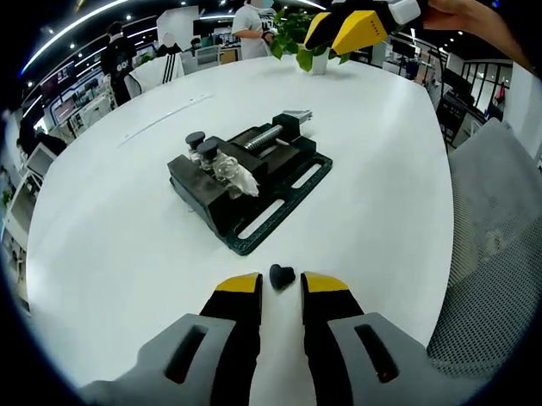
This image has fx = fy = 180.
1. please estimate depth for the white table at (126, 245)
Measured from the camera, the white table at (126, 245) is 14.7 cm away.
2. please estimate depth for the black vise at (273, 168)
Measured from the camera, the black vise at (273, 168) is 17.0 cm away.
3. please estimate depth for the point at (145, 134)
Measured from the camera, the point at (145, 134) is 30.5 cm away.
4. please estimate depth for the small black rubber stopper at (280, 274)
Measured from the camera, the small black rubber stopper at (280, 274) is 11.9 cm away.
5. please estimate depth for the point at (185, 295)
Measured from the camera, the point at (185, 295) is 12.1 cm away.
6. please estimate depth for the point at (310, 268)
Measured from the camera, the point at (310, 268) is 13.5 cm away.
